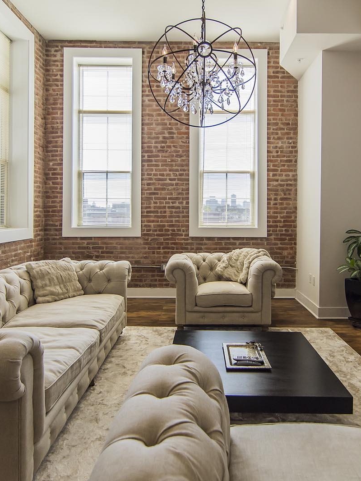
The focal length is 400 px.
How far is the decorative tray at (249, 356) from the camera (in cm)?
278.1
